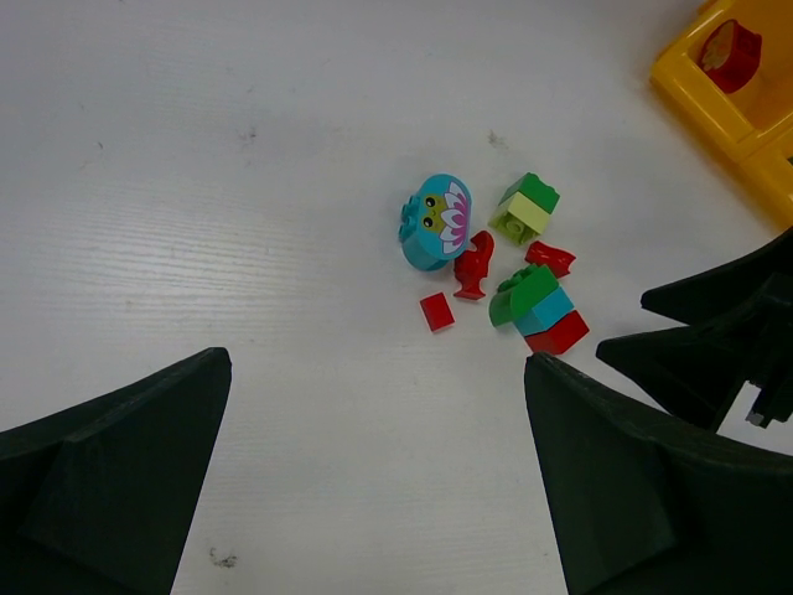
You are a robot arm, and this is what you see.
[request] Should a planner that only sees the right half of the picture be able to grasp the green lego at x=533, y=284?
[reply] Yes
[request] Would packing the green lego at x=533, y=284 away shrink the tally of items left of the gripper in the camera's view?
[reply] No
